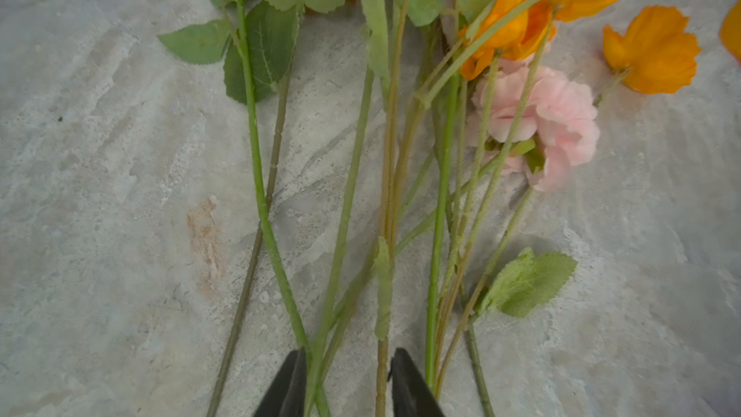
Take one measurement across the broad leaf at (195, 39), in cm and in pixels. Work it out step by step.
Physical size ≈ 3.0 cm
Endpoints: (193, 25), (201, 64)
Apparent size = √((201 − 193)² + (64 − 25)²) = 40 px
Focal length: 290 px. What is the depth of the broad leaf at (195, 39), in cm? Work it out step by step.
Distance from the camera = focal length × physical size ÷ apparent size = 290 × 3.0 ÷ 40 = 21.8 cm
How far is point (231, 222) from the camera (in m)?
0.182
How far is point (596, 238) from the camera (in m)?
0.199
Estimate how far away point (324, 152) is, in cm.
19.9
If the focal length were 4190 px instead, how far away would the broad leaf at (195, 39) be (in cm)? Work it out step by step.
Distance from the camera = focal length × physical size ÷ apparent size = 4190 × 3.0 ÷ 40 = 314.2 cm
